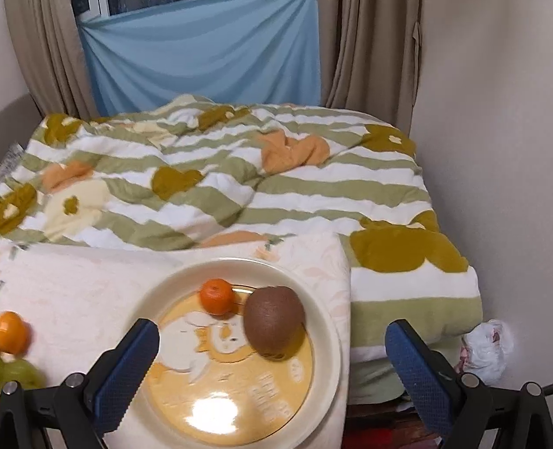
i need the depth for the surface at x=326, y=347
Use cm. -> 20.8 centimetres
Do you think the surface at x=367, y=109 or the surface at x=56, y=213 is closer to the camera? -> the surface at x=56, y=213
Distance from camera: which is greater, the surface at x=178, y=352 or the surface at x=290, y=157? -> the surface at x=290, y=157
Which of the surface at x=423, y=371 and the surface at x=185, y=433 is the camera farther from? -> the surface at x=185, y=433
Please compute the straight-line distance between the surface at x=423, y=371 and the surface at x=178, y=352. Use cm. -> 22.3 centimetres
